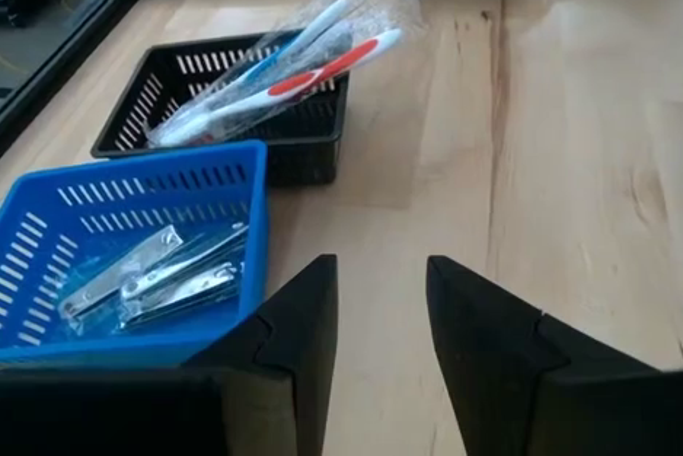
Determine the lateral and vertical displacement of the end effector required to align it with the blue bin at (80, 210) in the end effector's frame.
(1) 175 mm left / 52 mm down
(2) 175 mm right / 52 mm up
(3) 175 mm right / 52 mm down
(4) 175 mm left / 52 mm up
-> 1
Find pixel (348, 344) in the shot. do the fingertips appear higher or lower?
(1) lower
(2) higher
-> 2
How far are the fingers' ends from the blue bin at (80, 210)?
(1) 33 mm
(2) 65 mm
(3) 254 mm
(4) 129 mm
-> 3
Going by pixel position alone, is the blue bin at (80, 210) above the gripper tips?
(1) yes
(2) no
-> 1
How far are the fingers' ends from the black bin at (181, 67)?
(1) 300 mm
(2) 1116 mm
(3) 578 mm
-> 1
